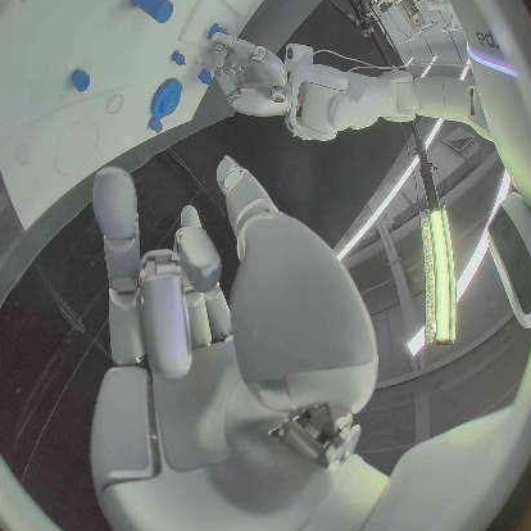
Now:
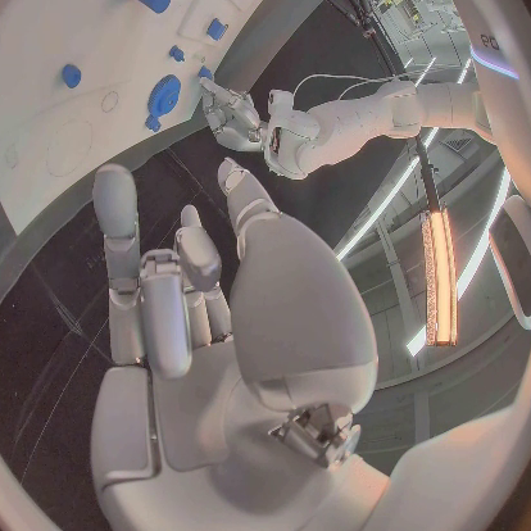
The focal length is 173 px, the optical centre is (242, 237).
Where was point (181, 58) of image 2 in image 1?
[182, 62]
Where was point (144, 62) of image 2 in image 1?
[147, 66]
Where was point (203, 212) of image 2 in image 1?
[204, 211]
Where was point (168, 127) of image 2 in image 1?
[170, 128]
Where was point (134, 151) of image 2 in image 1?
[137, 151]
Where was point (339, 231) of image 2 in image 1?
[339, 230]
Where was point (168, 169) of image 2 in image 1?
[170, 169]
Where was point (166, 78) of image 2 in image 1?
[168, 81]
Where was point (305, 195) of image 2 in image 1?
[307, 194]
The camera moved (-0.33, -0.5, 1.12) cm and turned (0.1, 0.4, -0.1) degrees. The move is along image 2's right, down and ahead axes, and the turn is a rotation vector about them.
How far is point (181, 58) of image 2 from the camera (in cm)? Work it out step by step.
Match in image 1: (182, 62)
Lens distortion: too large to triangulate
Estimated depth ≈ 17.5 cm
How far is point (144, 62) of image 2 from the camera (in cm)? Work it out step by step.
Match in image 1: (147, 66)
Lens distortion: too large to triangulate
Estimated depth ≈ 14.5 cm
